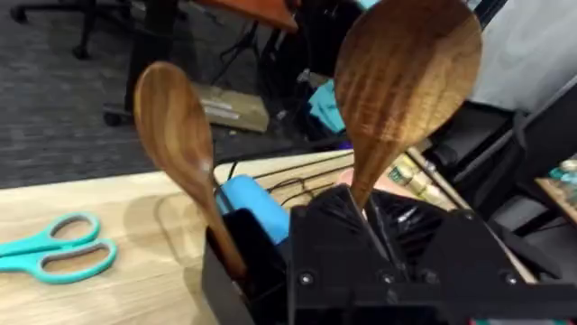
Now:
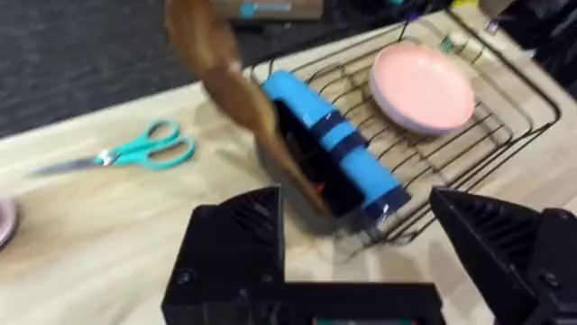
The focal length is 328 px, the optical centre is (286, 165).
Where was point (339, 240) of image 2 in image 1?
out of view
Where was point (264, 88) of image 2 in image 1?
[222, 190]
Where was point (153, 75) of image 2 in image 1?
[77, 156]
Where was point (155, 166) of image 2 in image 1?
[52, 278]
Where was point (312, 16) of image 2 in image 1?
[257, 129]
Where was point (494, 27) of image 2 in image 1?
[433, 167]
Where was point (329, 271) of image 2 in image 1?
out of view
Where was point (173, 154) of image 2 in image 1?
[83, 263]
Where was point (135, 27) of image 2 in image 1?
[70, 105]
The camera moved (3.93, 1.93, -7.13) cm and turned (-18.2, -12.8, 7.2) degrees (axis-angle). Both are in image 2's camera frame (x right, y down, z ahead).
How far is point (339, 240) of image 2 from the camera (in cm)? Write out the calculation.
Same point in image 1: out of view, so can't triangulate
Estimated depth ≈ 45.1 cm
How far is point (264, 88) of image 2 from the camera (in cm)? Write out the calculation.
Same point in image 1: (222, 190)
Lens distortion: small
With the camera's turn undone = (222, 190) rotated by (18.2, 12.8, -7.2) degrees = (293, 88)
Shift in x = 293 − 264 = 29 px
Pixels from centre = 293 − 286 = 7 px
Depth = (focal length × move right − pixels from centre × move ahead) ÷ shift = (328 × 3.93 − 7 × (-7.13)) ÷ 29 = (1289.04 − (-49.91)) ÷ 29 = 1338.95 ÷ 29 = 46.2 cm
